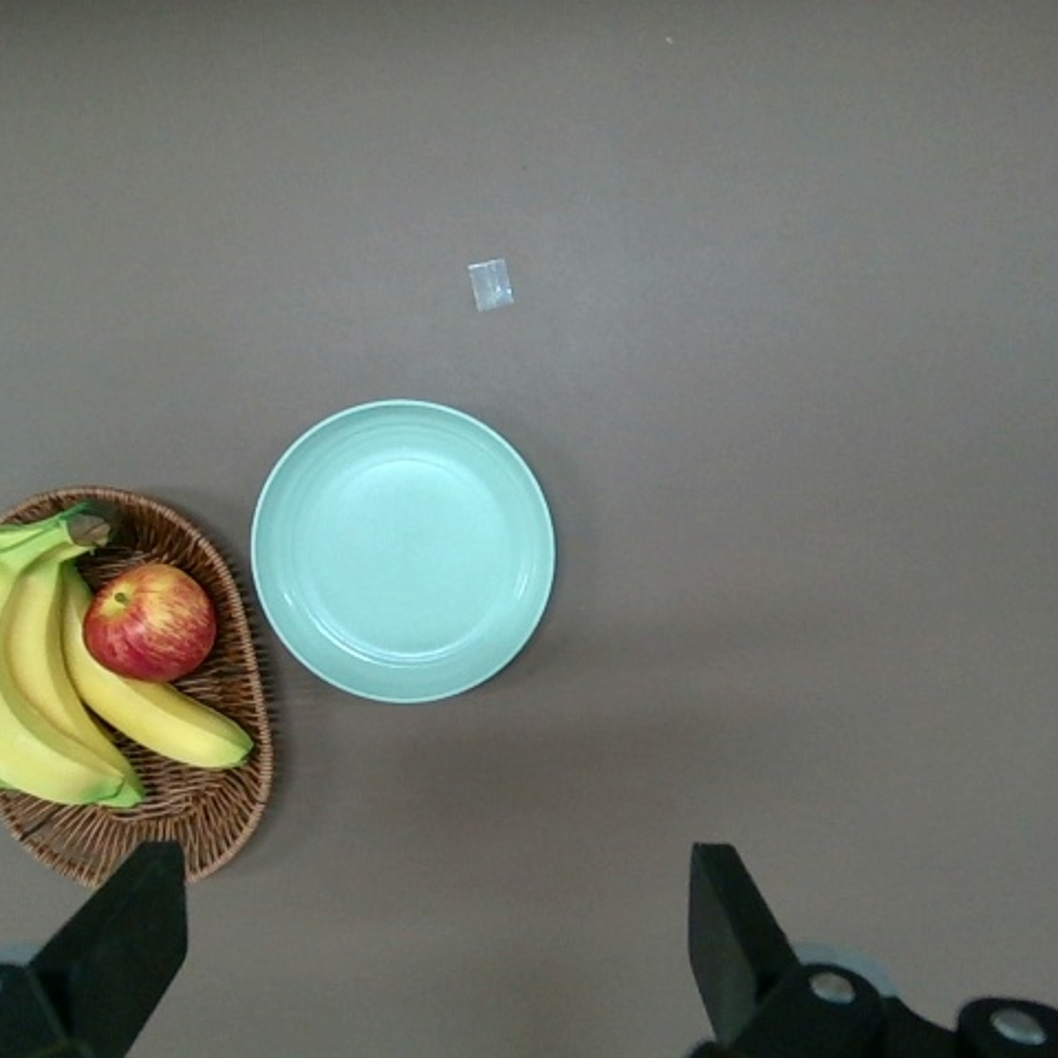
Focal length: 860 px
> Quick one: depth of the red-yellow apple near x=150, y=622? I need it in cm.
The estimated depth of the red-yellow apple near x=150, y=622 from the camera is 51.8 centimeters.
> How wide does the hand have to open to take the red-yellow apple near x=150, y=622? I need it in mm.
A gripper closing on the red-yellow apple near x=150, y=622 needs an opening of about 77 millimeters.
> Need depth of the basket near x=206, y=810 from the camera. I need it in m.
Relative to the camera, the basket near x=206, y=810 sits at a depth of 0.591 meters.
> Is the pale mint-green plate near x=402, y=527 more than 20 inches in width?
nope
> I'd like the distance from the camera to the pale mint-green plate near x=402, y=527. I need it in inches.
The z-distance from the camera to the pale mint-green plate near x=402, y=527 is 22.4 inches.
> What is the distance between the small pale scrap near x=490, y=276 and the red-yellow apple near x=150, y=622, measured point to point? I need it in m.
The red-yellow apple near x=150, y=622 lies at a distance from the small pale scrap near x=490, y=276 of about 0.304 meters.
